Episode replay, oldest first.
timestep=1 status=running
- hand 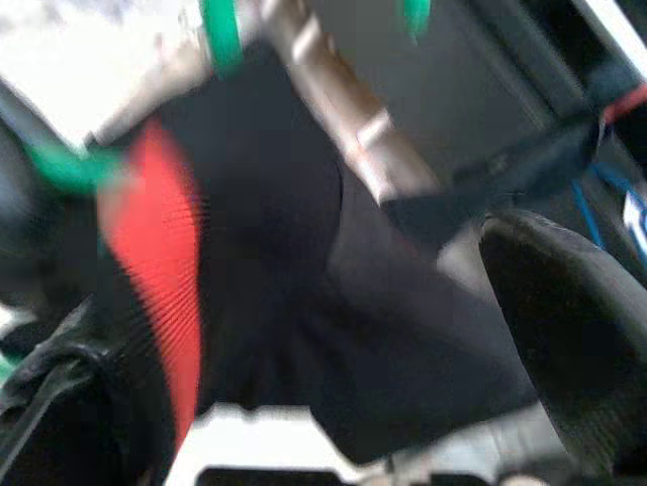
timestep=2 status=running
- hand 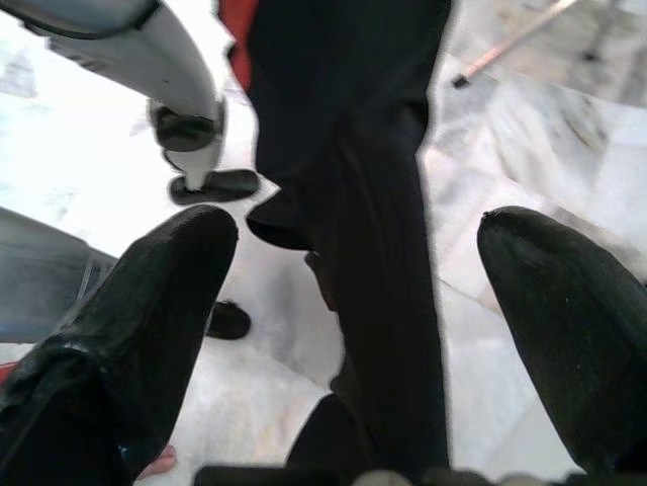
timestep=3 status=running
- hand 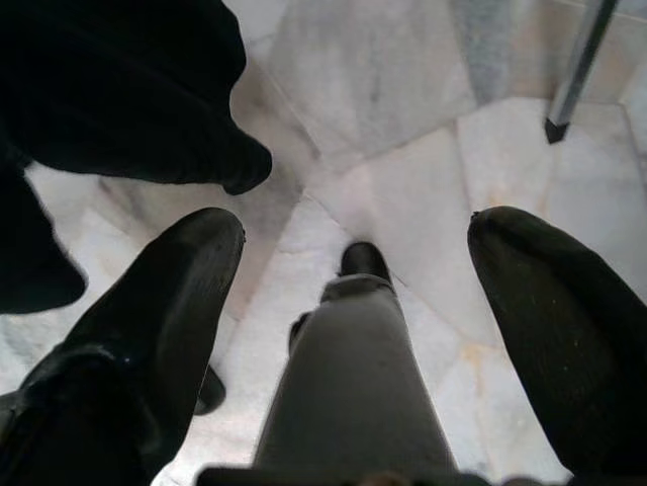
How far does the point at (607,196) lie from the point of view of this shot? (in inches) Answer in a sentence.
The point at (607,196) is at a depth of 21.4 in.

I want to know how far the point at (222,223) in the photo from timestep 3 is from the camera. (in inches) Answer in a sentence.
The camera depth at the point at (222,223) in the photo from timestep 3 is 3.7 in.

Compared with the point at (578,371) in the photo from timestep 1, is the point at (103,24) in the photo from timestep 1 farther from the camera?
yes

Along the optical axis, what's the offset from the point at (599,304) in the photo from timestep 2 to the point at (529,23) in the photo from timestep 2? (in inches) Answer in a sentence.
The front-to-back separation from the point at (599,304) in the photo from timestep 2 back to the point at (529,23) in the photo from timestep 2 is 36.7 in.

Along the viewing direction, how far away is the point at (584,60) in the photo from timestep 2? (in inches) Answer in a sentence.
Relative to the camera, the point at (584,60) in the photo from timestep 2 sits at a depth of 38.9 in.

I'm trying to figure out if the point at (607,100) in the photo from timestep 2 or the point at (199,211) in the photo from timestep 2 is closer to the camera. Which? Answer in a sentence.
When the point at (607,100) in the photo from timestep 2 and the point at (199,211) in the photo from timestep 2 are compared by distance to the camera, the closer is the point at (199,211) in the photo from timestep 2.

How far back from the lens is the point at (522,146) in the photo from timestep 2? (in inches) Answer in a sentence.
The photo places the point at (522,146) in the photo from timestep 2 at a depth of 36.7 in.

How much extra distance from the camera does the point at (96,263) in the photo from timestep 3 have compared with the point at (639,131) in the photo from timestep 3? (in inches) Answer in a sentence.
The offset in depth of the point at (96,263) in the photo from timestep 3 relative to the point at (639,131) in the photo from timestep 3 is 4.0 in.

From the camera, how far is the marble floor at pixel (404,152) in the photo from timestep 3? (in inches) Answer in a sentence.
The marble floor at pixel (404,152) in the photo from timestep 3 has a depth from the camera of 22.5 in.

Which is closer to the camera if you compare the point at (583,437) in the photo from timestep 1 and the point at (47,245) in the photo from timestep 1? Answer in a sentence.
Out of the point at (583,437) in the photo from timestep 1 and the point at (47,245) in the photo from timestep 1, closest to the camera is the point at (583,437) in the photo from timestep 1.

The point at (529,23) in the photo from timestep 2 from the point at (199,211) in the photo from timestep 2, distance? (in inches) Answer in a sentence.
The direct distance between the point at (529,23) in the photo from timestep 2 and the point at (199,211) in the photo from timestep 2 works out to 46.4 in.

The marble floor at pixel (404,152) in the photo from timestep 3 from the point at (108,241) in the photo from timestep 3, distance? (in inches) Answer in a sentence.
The distance from the marble floor at pixel (404,152) in the photo from timestep 3 to the point at (108,241) in the photo from timestep 3 is 18.5 in.

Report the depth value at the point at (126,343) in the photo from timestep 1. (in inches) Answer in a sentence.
The camera depth at the point at (126,343) in the photo from timestep 1 is 2.4 in.

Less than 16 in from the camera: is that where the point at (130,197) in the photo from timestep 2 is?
no

